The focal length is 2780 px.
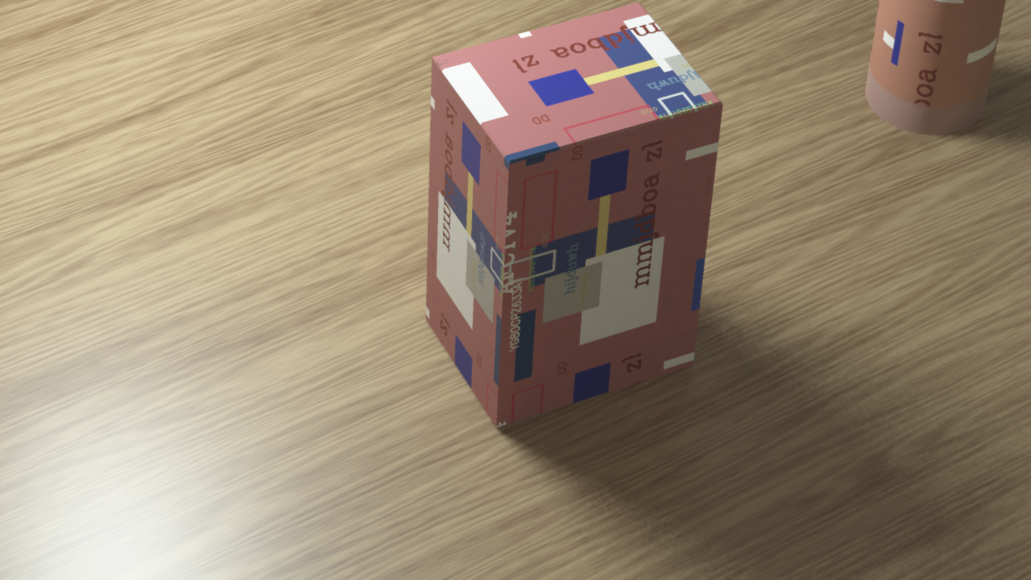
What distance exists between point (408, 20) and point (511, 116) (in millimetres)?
253

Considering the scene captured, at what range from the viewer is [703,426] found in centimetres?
100.8

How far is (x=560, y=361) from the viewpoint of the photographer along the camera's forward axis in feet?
3.263

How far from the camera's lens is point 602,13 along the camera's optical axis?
97.8cm

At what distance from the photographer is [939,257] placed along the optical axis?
108.0 cm

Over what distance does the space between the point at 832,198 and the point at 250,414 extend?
0.256m

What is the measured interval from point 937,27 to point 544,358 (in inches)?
9.04

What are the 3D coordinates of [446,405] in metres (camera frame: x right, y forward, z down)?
(-0.025, 1.011, 0.042)

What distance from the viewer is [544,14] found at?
46.62 inches

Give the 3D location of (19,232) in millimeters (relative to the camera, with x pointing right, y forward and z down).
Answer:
(-191, 1070, -22)

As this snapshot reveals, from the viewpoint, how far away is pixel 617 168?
942mm

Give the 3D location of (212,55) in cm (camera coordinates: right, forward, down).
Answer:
(-12.6, 115.5, -9.7)

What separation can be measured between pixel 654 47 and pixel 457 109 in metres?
0.074

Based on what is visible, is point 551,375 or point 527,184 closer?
point 527,184

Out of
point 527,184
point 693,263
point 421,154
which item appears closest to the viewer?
point 527,184

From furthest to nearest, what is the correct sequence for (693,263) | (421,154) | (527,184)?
1. (421,154)
2. (693,263)
3. (527,184)

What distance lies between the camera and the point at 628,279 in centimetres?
98.2

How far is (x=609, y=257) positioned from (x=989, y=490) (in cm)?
16.1

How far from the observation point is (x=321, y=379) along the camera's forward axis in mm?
1018

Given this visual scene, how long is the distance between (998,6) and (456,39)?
0.744 feet

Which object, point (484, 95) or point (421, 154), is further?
point (421, 154)

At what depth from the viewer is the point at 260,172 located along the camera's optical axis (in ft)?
3.614
